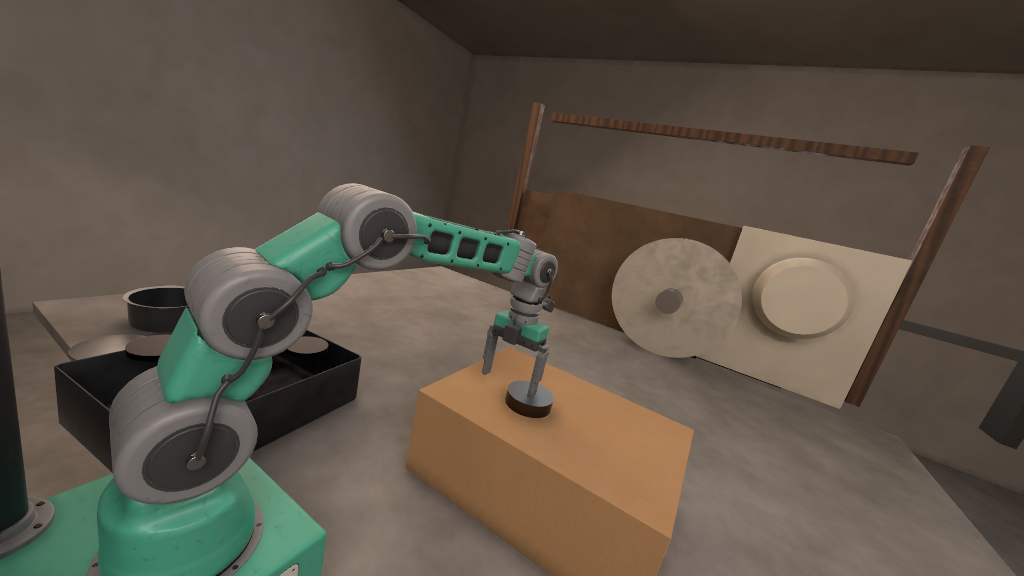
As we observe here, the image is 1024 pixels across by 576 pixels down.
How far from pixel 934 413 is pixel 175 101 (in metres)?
6.44

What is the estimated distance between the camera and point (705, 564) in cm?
77.7

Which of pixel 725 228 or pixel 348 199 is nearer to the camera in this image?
pixel 348 199

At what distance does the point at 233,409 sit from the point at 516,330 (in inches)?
18.89

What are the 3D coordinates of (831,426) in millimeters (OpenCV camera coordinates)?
(1322, 573, 1568)

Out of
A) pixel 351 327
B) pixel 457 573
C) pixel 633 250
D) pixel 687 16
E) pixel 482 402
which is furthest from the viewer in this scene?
pixel 687 16

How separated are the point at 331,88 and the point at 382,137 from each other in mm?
724

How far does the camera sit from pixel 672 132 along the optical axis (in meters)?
2.18

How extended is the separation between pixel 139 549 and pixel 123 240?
339.6 centimetres

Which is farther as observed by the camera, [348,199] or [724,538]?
[724,538]

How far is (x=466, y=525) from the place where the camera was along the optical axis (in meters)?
0.74

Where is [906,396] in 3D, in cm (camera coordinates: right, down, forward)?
(339.5, 93.4, 326.2)

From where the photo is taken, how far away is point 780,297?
66.13 inches

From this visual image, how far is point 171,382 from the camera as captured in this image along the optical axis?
0.37 meters

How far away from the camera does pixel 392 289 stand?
2036mm

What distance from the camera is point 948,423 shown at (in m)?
3.15

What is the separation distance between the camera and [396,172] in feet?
14.96

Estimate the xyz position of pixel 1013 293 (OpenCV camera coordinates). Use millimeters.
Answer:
(3831, 42, 2896)

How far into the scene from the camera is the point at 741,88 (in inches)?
142.33

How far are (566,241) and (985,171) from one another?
3.39m

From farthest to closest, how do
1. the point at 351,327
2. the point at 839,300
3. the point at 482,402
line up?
1. the point at 839,300
2. the point at 351,327
3. the point at 482,402

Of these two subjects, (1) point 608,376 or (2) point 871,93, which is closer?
(1) point 608,376

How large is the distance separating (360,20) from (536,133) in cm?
243.4
